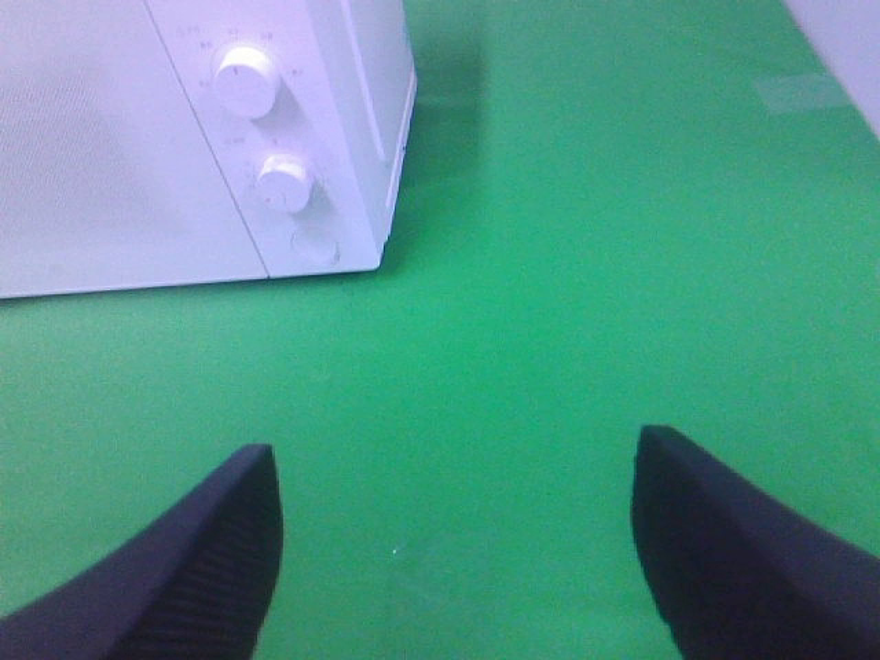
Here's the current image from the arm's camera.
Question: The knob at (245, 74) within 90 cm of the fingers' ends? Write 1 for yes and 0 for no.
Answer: 1

